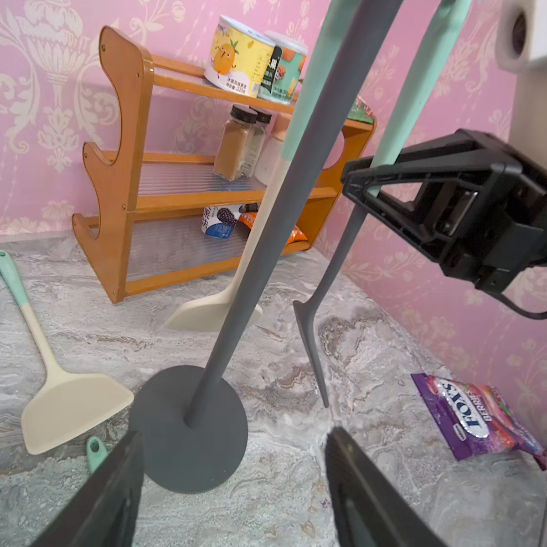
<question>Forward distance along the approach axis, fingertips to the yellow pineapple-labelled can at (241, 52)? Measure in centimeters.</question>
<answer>36.6 centimeters</answer>
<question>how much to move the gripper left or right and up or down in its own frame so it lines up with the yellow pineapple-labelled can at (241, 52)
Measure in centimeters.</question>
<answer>right: 0.6 centimeters; up: 13.8 centimeters</answer>
